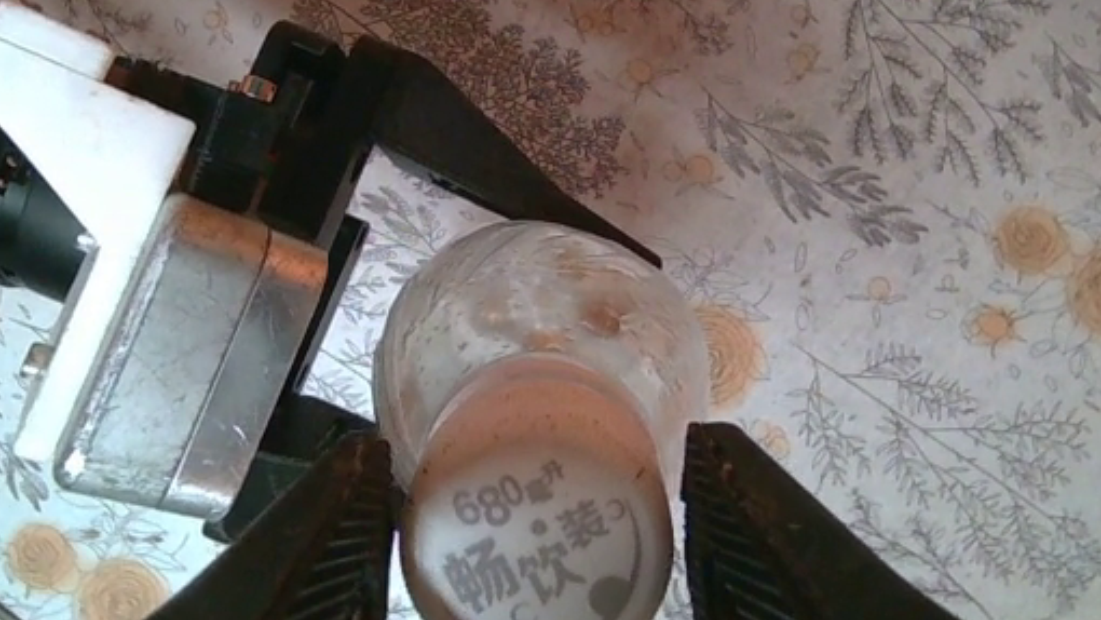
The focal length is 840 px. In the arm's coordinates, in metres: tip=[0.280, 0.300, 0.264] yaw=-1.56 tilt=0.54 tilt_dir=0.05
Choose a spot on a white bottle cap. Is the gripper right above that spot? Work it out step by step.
White bottle cap: pixel (534, 551)
Spot straight below the gripper: (538, 468)
Error right in the image: about 0.000 m
Error up in the image: about -0.009 m
Image right, in the arm's axes = (cos(yaw), sin(yaw)) = (cos(-1.56), sin(-1.56)) = (0.011, -1.000)
Image up, in the arm's axes = (-sin(yaw), cos(yaw)) = (1.000, 0.011)
Move = error right * image right + error up * image up = 0.000 * (0.011, -1.000) + (-0.009) * (1.000, 0.011) = (-0.009, 0.000) m
Goal = tip + move = (0.280, 0.300) + (-0.009, 0.000) = (0.271, 0.300) m
Length of the move = sqrt((-0.009)^2 + 0.000^2) = 0.009 m
Lined up (within 0.02 m)? 0.009 < 0.02, so yes
